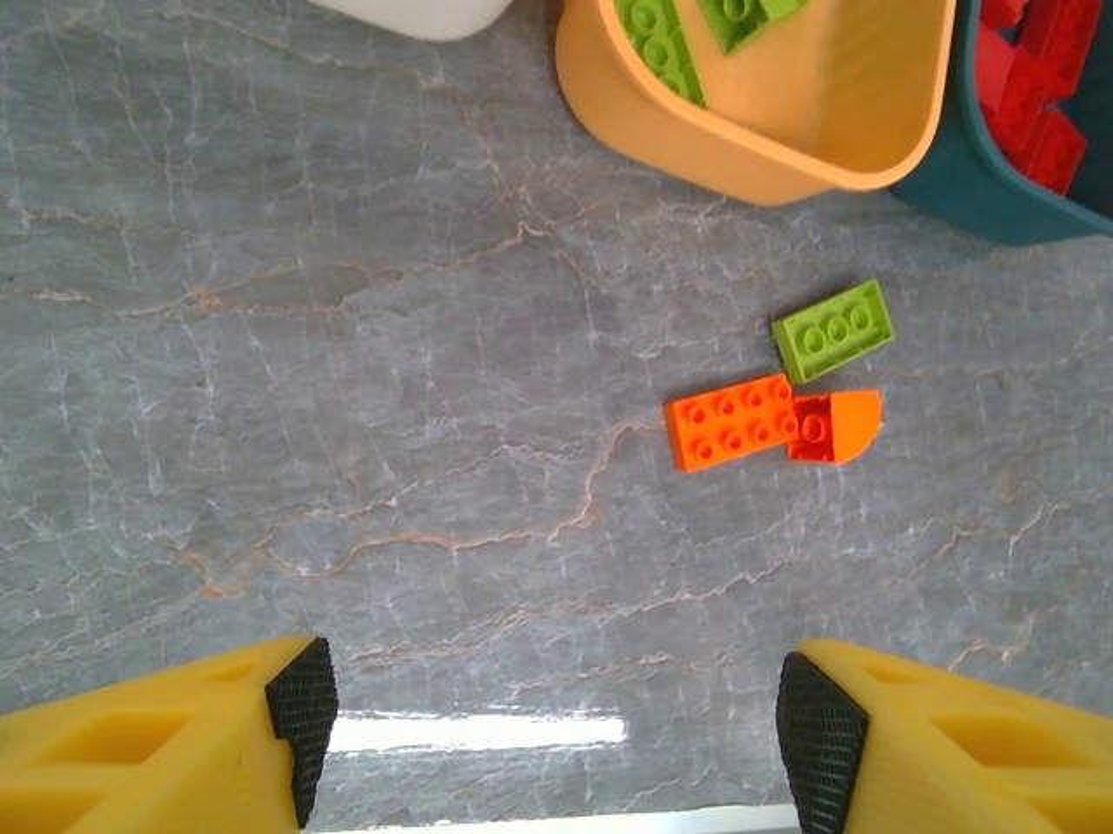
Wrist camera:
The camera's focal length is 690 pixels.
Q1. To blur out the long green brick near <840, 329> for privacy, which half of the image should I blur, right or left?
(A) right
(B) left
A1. (A) right

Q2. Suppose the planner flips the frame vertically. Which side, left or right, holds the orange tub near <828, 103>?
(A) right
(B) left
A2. (A) right

